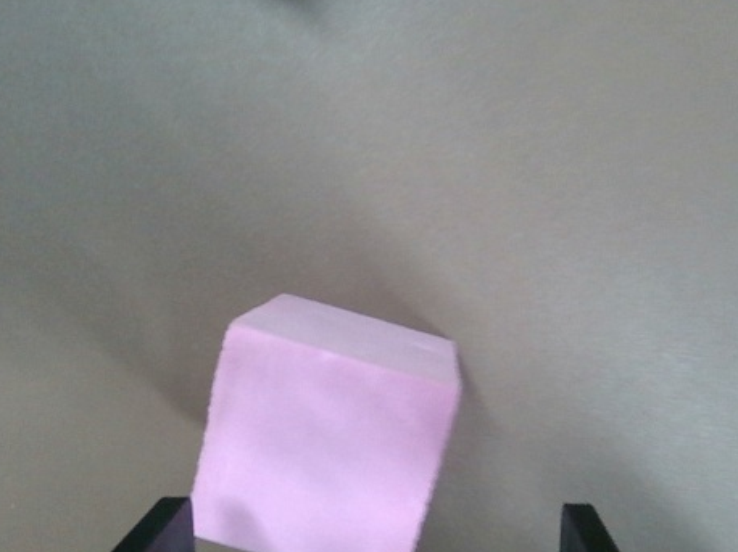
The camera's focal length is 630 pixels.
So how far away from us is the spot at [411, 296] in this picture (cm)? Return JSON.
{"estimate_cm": 21.5}

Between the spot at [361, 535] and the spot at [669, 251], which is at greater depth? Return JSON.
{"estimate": "spot at [669, 251]"}

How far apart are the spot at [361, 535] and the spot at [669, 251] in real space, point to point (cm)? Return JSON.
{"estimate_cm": 13.7}

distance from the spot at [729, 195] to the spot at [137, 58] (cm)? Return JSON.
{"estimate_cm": 20.3}

